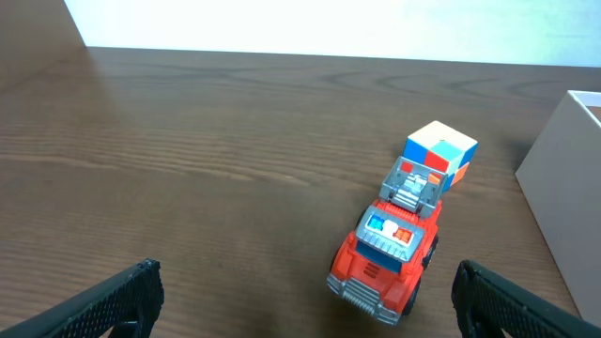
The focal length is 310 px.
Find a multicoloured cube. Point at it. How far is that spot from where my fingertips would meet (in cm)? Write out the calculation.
Where the fingertips would meet: pixel (299, 277), depth ≈ 9.5 cm
Multicoloured cube: pixel (439, 146), depth ≈ 29.4 cm
Forward = object depth − fingertip depth = 29.4 − 9.5 = 19.9 cm
Right of the fingertips ≈ 13.3 cm
Down from the fingertips ≈ -5.6 cm
Distance = √(forward² + right² + down²) = √(19.9² + 13.3² + (-5.6)²) = 24.6 cm
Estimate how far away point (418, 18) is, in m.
0.525
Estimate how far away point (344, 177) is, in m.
0.336
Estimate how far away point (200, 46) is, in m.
0.610
